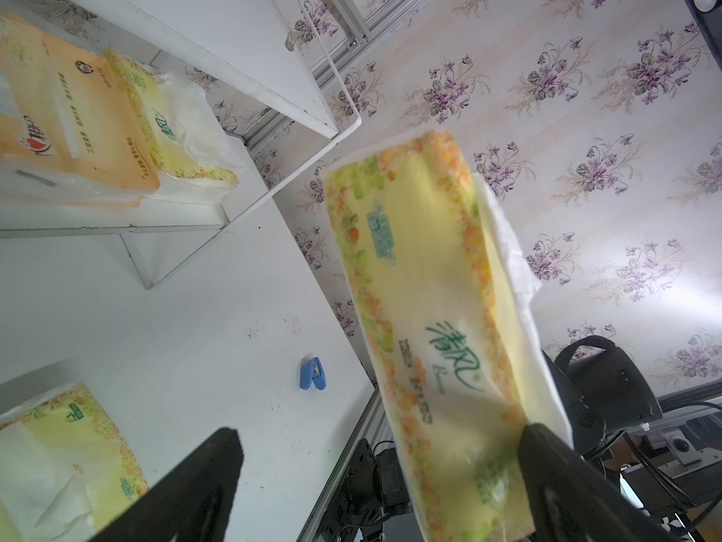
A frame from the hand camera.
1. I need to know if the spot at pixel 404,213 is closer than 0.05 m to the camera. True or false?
False
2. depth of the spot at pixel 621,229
0.627 m
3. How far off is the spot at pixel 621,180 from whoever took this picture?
0.613 m
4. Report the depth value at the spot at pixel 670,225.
0.594 m
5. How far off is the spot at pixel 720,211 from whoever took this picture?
0.561 m
